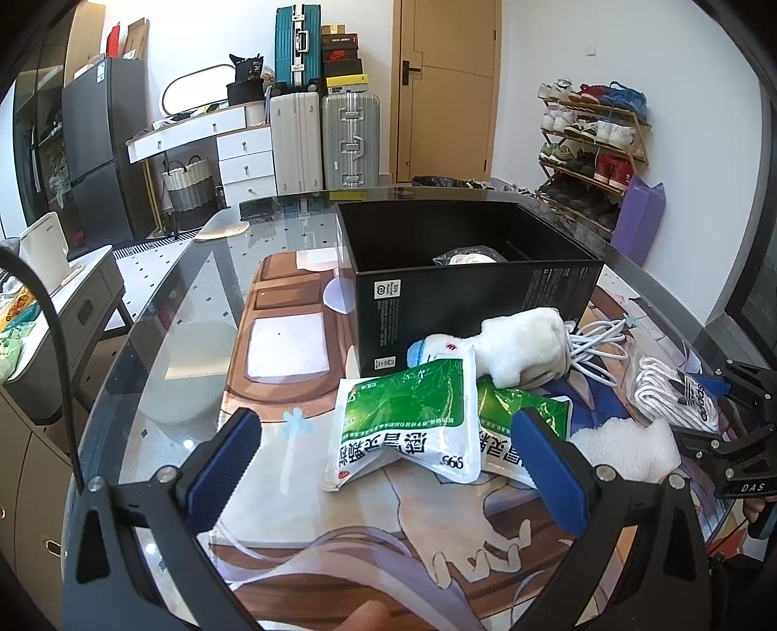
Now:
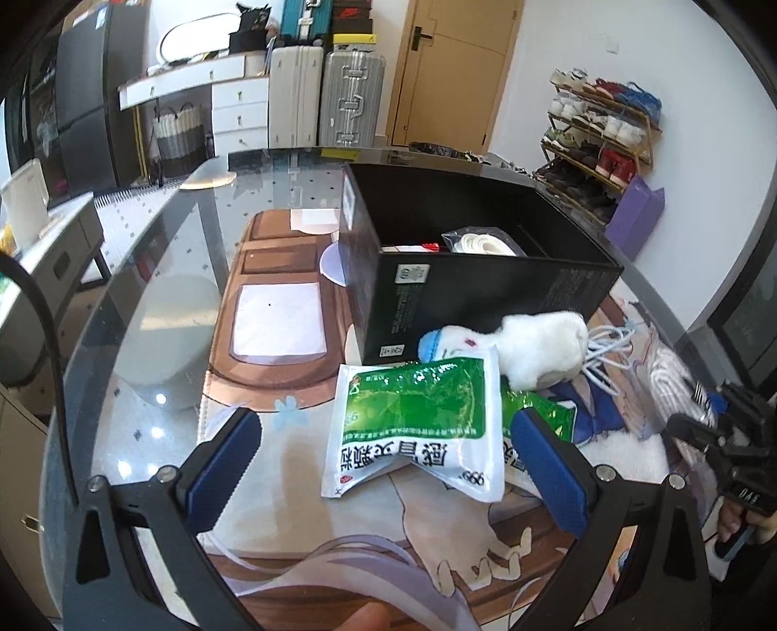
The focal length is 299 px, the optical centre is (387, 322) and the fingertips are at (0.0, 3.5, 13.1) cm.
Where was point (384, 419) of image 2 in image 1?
[375, 418]
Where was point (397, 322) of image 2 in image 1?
[384, 335]
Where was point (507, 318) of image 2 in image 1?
[486, 321]
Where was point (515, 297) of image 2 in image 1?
[498, 303]
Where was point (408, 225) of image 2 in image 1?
[403, 255]
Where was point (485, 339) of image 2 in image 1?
[465, 342]
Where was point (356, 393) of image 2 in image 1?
[353, 400]
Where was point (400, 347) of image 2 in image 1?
[392, 359]
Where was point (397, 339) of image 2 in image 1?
[388, 351]
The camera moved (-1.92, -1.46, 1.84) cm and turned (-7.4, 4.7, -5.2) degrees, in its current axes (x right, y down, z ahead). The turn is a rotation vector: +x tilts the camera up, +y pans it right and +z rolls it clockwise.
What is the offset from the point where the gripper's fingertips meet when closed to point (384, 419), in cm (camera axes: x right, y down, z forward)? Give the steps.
Match in image 1: (375, 418)
Lens distortion: small
Corrected for the turn = (375, 418) rotated by (7.4, -4.7, 5.2) degrees = (344, 375)
Shift in y = 375 − 419 = -44 px
Pixels from centre = 375 − 322 = 53 px
Depth = (focal length × move down − pixels from centre × move ahead) / shift = (299 × (-1.46) − 53 × 1.84) / (-44) = (-436.54 − 97.52) / (-44) = -534.06 / (-44) = 12.1 cm
Right of the camera ≈ -0.1 cm
Down from the camera ≈ 4.1 cm
Offset = (right, down, depth) − fingertips = (-0.1, 4.1, 12.1) − (0.0, 3.5, 13.1) = (-0.1, 0.6, -1.0) cm
Between the fingers? yes
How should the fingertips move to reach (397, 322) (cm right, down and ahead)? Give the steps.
Match in image 1: (384, 335)
Lens distortion: small
Corrected for the turn = (384, 335) rotated by (7.4, -4.7, 5.2) degrees = (360, 295)
Shift in x = 360 − 397 = -37 px
Pixels from centre = 360 − 387 = -27 px
Depth = (focal length × move right − pixels from centre × move ahead) / shift = (299 × (-1.92) − (-27) × 1.84) / (-37) = (-574.08 − (-49.68)) / (-37) = -524.4 / (-37) = 14.2 cm
Right of the camera = (x − centre x) × depth / focal length = (397 − 387) × 14.2 / 299 = 0.5 cm
Down from the camera = (y − centre y) × depth / focal length = (322 − 322) × 14.2 / 299 = 0.0 cm
Offset = (right, down, depth) − fingertips = (0.5, 0.0, 14.2) − (0.0, 3.5, 13.1) = (0.5, -3.5, 1.1) cm
Between the fingers? no
